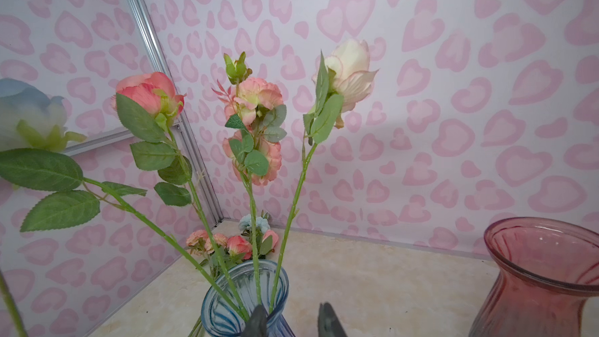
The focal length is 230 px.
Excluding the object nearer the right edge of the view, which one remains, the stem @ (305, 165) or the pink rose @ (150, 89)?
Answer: the pink rose
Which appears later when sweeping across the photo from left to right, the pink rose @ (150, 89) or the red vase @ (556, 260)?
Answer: the red vase
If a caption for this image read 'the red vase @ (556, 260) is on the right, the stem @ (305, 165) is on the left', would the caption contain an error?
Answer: no
